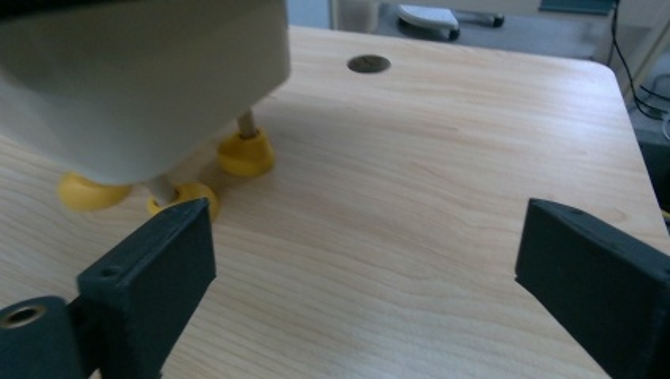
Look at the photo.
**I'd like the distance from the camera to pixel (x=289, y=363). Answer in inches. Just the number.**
6.6

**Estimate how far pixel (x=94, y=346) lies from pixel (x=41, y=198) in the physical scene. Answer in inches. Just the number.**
10.5

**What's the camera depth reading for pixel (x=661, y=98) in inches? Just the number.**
54.2

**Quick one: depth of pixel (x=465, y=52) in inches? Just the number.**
15.9

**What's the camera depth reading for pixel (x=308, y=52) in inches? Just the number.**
16.5

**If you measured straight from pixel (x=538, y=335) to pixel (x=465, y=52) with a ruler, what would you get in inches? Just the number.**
13.2

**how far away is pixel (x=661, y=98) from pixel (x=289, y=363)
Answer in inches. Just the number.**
73.3

